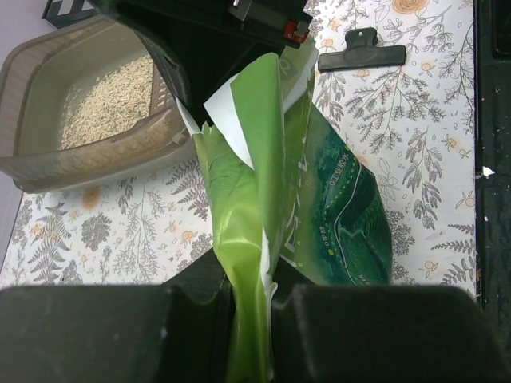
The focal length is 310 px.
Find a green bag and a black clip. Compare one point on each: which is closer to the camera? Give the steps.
Green bag: pixel (267, 137), depth: about 10.5 cm
Black clip: pixel (362, 53), depth: about 37.6 cm
Depths: 10.5 < 37.6
Answer: green bag
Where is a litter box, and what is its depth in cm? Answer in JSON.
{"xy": [61, 64], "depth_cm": 54.7}
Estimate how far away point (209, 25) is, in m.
0.125
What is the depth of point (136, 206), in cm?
46.6
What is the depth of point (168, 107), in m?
0.366
